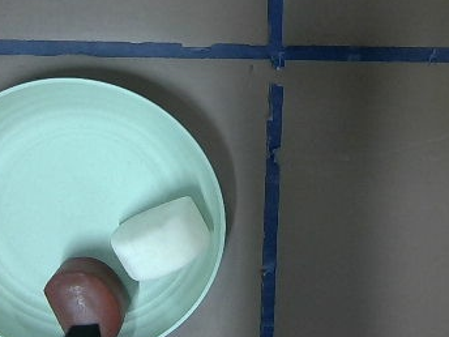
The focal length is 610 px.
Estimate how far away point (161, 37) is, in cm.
40.2
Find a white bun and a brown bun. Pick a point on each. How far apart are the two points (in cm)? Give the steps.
White bun: pixel (159, 239), depth ≈ 38.8 cm
Brown bun: pixel (86, 295), depth ≈ 39.6 cm
Gap across the image ≈ 6.2 cm
Depth gap = 39.6 - 38.8 = 0.8 cm
Distance = √(gap across the image² + depth gap²) = √(6.2² + 0.8²) = 6.3 cm
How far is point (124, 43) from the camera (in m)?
0.402
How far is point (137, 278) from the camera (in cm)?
39.7
